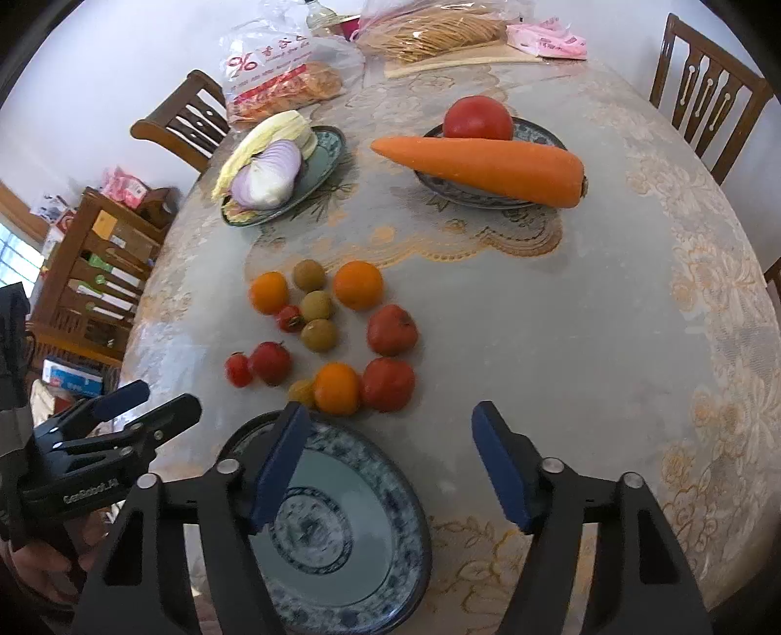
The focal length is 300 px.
I'm curious how wide the red fruit seen at [391, 333] is. Round it. 3 centimetres
Which of these two is further from the camera: the tomato seen at [478, 115], the blue-patterned plate seen at [342, 556]? the tomato
From the tomato seen at [478, 115], how far is the carrot seen at [546, 175]? Round it. 9 centimetres
